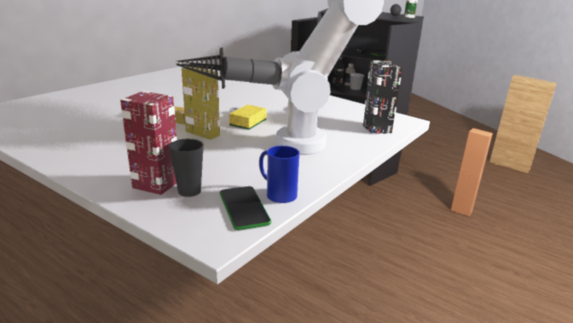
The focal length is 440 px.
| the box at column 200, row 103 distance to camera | 1.20 meters. |
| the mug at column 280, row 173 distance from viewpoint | 0.91 meters. |
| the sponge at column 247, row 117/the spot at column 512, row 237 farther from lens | The spot at column 512, row 237. |
